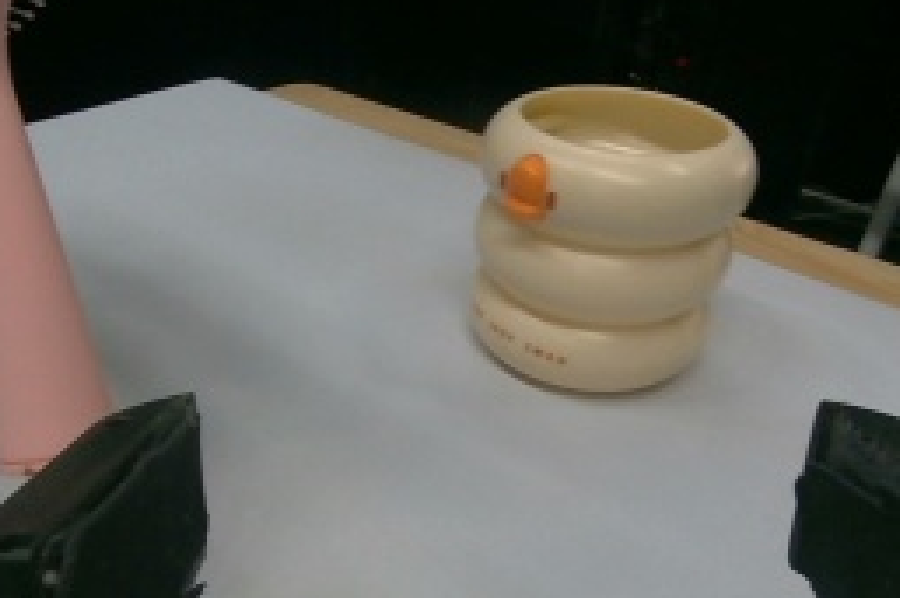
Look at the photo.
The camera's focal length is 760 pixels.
What's the minimum gripper opening that fits around the cream holder near x=621, y=166? Answer: 0.098 m
